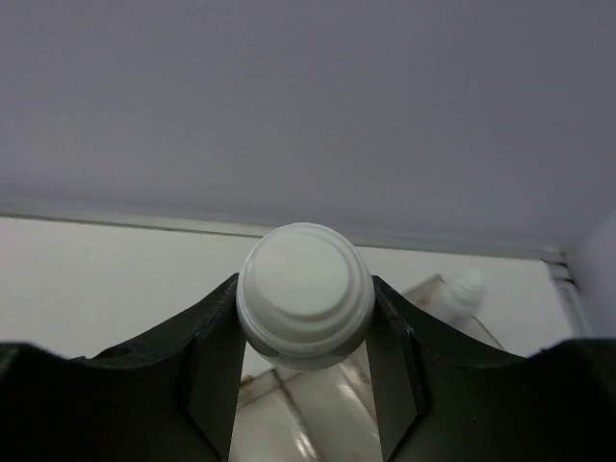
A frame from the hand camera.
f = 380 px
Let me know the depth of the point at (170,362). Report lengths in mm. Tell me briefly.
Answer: Estimated at 66 millimetres.
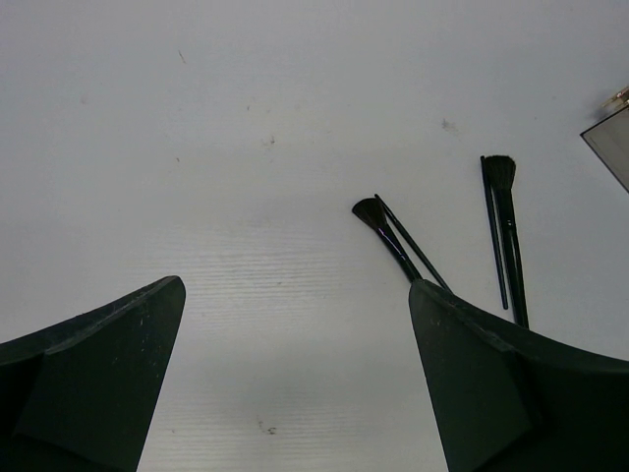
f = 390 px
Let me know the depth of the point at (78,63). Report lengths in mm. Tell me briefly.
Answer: Estimated at 392 millimetres.
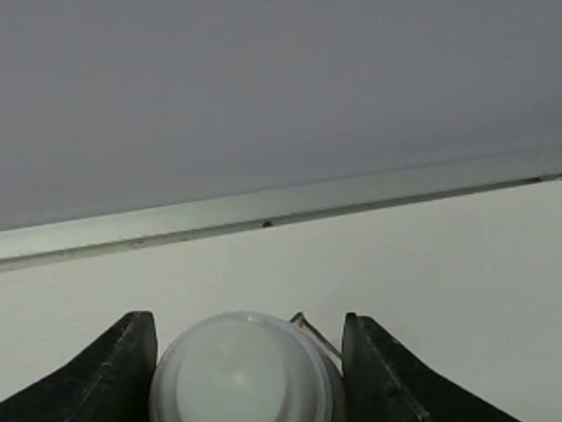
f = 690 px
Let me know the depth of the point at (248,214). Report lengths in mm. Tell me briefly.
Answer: Estimated at 445 millimetres.
